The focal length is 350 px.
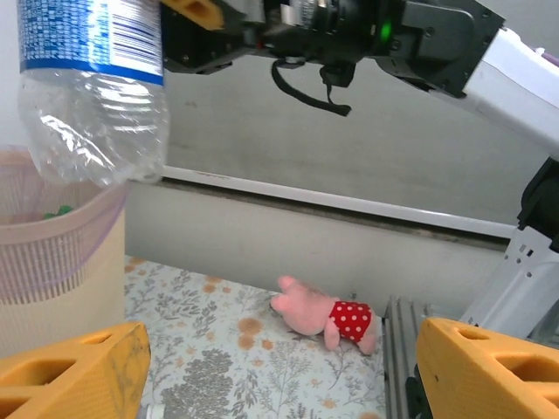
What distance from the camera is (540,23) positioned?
1.869 ft

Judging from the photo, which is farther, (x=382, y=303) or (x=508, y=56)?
(x=382, y=303)

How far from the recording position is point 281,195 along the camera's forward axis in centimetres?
78.8

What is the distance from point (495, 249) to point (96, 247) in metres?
0.773

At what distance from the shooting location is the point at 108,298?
0.498m

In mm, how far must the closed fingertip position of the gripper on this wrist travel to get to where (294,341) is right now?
584

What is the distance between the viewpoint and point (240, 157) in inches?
30.96

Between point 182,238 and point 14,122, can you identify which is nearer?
point 14,122

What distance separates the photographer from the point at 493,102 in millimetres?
268

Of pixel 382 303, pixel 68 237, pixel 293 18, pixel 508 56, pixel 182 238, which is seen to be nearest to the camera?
pixel 293 18

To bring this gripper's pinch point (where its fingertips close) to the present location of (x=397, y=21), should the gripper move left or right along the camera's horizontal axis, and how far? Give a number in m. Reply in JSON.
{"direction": "right", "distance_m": 0.079}

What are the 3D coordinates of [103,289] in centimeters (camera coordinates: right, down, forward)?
(-24.0, 11.1, 47.6)

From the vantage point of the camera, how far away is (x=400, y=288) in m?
0.834

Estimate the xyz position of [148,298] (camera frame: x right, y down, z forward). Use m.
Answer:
(-0.260, 0.183, 0.702)

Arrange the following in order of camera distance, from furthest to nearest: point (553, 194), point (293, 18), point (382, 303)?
point (382, 303)
point (553, 194)
point (293, 18)

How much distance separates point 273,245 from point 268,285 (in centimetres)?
12.4

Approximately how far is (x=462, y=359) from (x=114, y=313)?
0.559m

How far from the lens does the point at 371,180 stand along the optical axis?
28.97 inches

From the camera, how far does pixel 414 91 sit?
652 millimetres

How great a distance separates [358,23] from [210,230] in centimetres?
73.9

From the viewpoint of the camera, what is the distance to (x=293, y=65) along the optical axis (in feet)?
0.804

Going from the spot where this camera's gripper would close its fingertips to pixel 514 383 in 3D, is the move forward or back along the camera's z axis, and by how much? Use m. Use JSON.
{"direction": "back", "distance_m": 0.034}

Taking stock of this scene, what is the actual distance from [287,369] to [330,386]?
74 mm

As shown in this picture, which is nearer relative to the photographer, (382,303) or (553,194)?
(553,194)

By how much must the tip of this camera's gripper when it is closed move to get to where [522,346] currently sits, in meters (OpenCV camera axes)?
(0.051, -0.006, -0.021)

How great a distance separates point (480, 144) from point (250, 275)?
62.0cm

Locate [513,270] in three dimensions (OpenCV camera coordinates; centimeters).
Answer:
(25.4, 6.5, 36.4)
